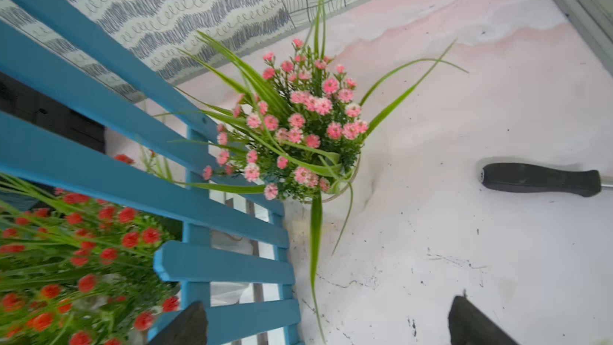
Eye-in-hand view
1. To get my fingers lined up with the screwdriver at (542, 179), which way and how far do I move sideways?
19.4 centimeters right
2. Along the approach axis only, how far from the fingertips to the screwdriver at (542, 179)?
about 13.6 centimeters
